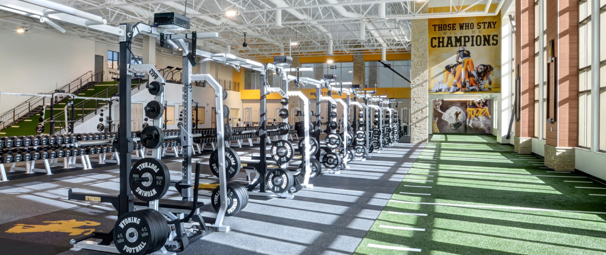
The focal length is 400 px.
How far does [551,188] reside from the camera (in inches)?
265

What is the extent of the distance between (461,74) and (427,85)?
4.81 ft

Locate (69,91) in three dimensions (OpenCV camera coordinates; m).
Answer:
(-10.67, -1.65, 18.64)

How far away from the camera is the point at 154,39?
63.7ft

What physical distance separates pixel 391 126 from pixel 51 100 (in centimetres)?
1259

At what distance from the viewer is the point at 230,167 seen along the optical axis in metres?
5.39

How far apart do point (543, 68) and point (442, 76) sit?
22.9 feet

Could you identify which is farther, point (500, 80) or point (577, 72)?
point (500, 80)

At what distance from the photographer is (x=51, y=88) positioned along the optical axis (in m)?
18.0

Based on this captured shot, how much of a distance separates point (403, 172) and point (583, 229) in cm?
455

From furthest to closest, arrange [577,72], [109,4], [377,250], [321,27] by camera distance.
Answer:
[321,27] > [109,4] > [577,72] > [377,250]

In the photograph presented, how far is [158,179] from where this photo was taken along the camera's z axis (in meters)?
3.55

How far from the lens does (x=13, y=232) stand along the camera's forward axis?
4.17m

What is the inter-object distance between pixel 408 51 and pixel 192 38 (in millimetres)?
23881

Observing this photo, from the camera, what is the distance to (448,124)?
2536cm

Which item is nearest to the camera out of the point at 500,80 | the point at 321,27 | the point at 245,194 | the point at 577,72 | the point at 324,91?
the point at 245,194

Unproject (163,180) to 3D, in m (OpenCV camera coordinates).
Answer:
(-1.21, 0.47, 3.54)

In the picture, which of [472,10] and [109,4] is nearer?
[109,4]

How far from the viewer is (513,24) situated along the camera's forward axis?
15896mm

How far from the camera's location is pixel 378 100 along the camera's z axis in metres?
15.0

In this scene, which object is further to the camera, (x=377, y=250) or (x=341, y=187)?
(x=341, y=187)

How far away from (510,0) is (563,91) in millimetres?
7470

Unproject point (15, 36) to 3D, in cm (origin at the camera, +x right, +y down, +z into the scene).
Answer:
(-1149, -365, 1635)
